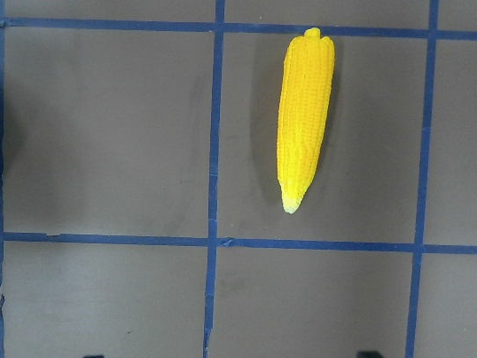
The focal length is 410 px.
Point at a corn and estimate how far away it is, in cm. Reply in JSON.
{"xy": [308, 59], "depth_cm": 40.6}
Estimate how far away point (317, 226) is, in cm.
46.6
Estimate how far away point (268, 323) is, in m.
0.476
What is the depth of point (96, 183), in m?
0.462
